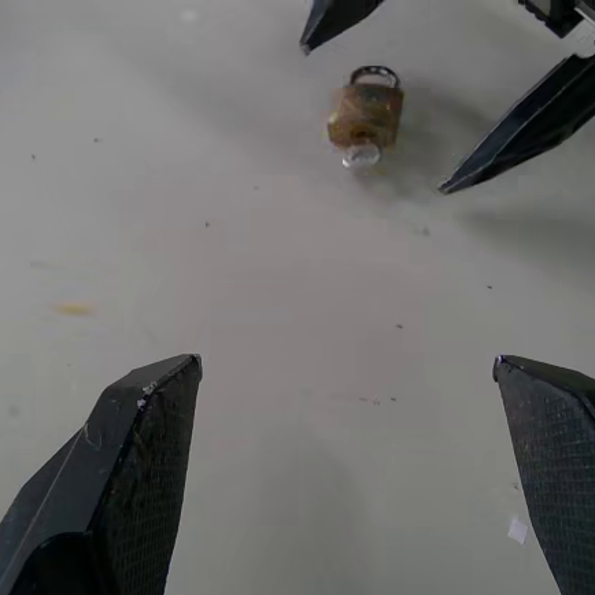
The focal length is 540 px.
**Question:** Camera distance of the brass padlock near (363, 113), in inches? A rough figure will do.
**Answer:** Somewhere near 8 inches.

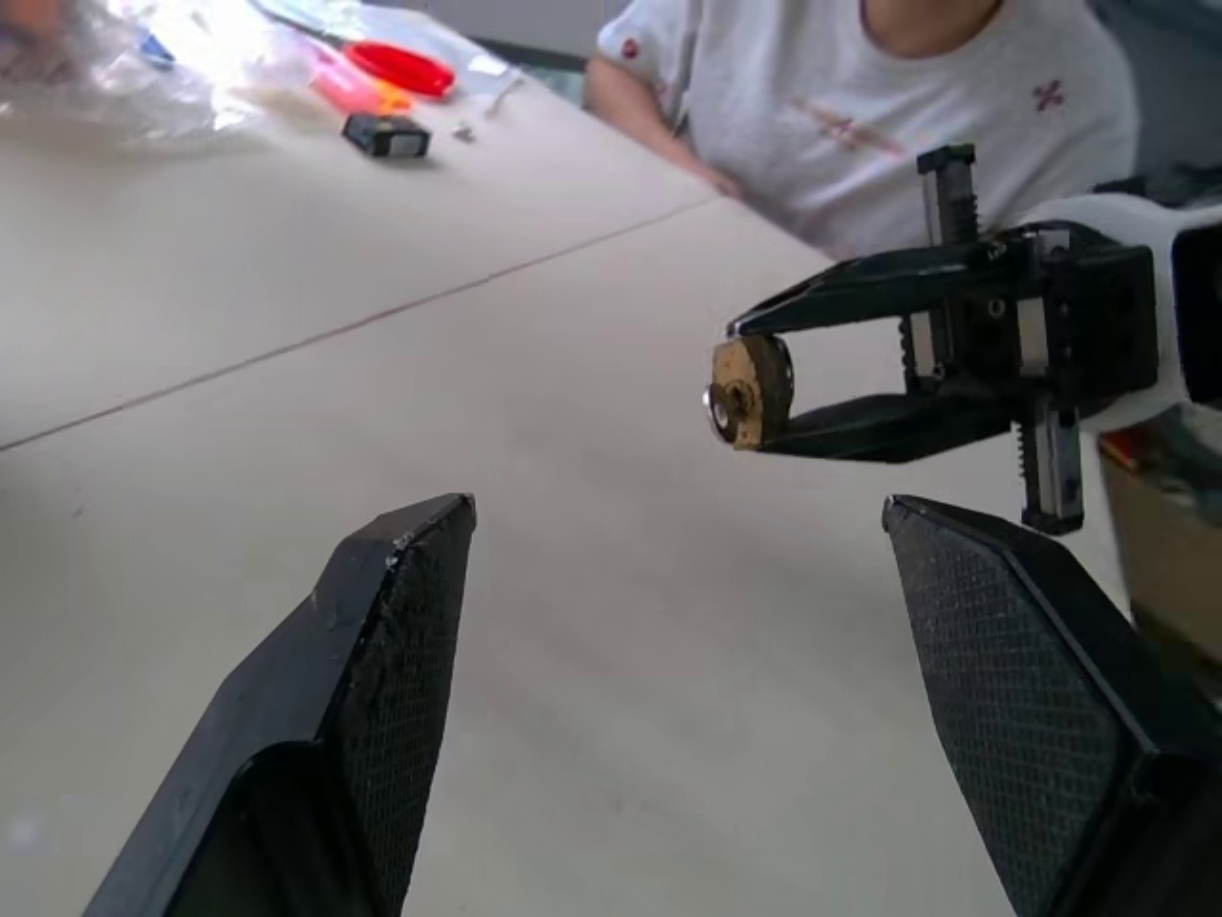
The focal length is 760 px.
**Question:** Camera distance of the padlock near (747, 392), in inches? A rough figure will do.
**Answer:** Somewhere near 7 inches.

